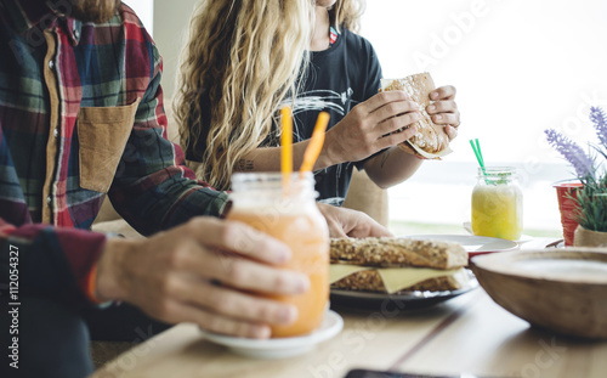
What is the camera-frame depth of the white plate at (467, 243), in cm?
127.9
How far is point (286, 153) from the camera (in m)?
0.599
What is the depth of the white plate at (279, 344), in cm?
57.2
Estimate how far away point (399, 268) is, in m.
0.780
